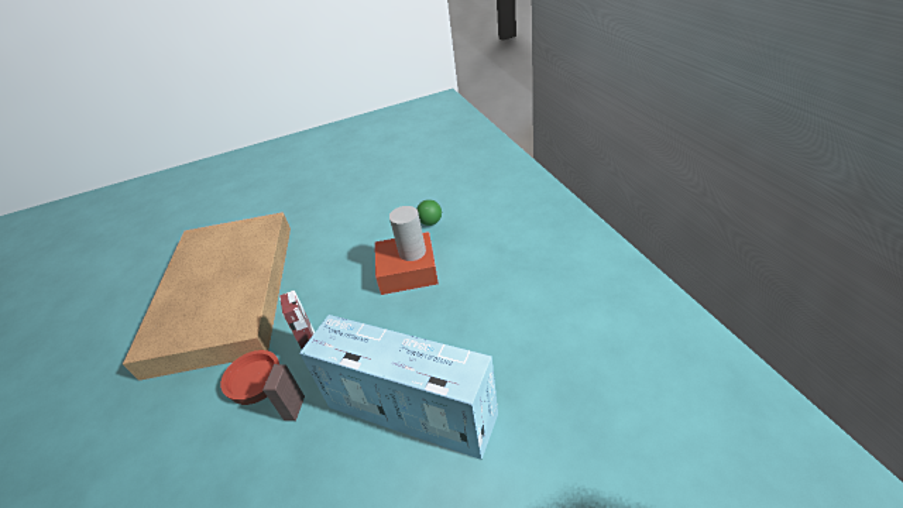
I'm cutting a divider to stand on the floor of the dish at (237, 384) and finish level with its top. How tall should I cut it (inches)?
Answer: 0.4 inches
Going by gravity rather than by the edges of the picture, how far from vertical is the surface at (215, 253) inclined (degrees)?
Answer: 90°
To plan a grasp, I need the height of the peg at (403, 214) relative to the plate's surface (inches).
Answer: 2.5 inches
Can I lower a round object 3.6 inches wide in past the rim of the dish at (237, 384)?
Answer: no
